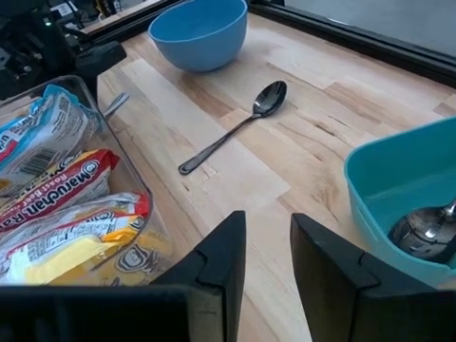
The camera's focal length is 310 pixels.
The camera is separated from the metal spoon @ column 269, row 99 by 14.9 in.
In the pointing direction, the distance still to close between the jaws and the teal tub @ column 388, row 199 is 6.0 in.
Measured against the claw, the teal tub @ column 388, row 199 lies right.
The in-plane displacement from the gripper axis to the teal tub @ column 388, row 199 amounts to 4.7 in to the right and 2.4 in down.
